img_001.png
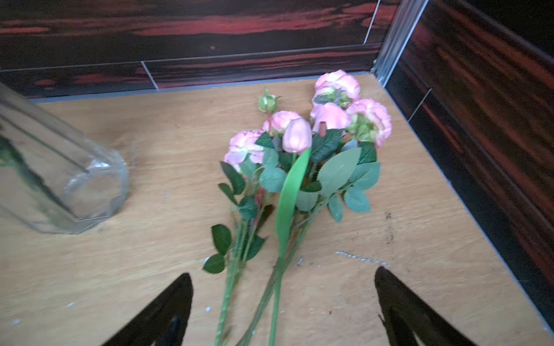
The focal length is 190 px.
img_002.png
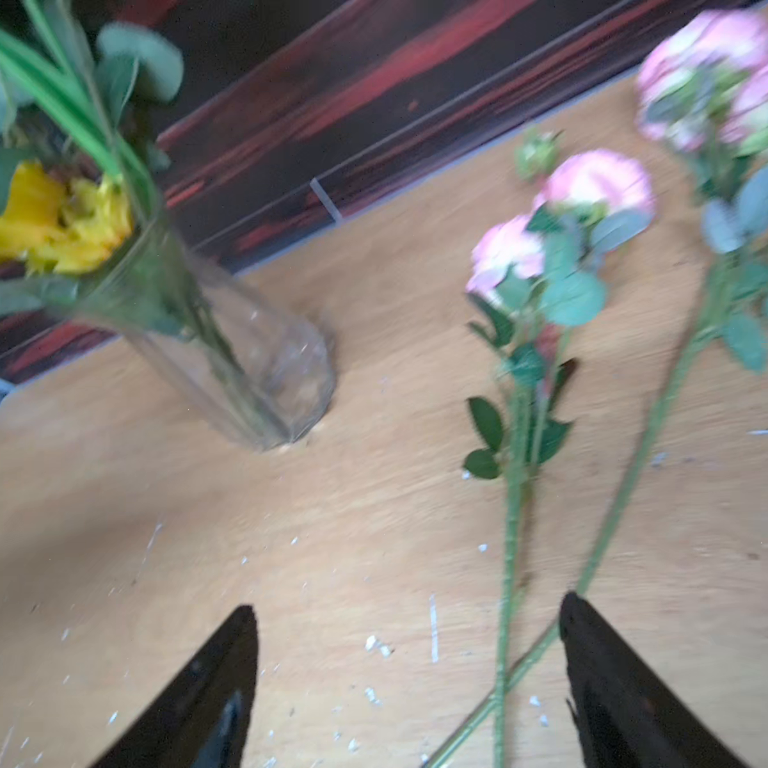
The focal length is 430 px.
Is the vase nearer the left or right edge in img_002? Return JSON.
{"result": "left"}

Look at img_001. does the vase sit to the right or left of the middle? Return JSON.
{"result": "left"}

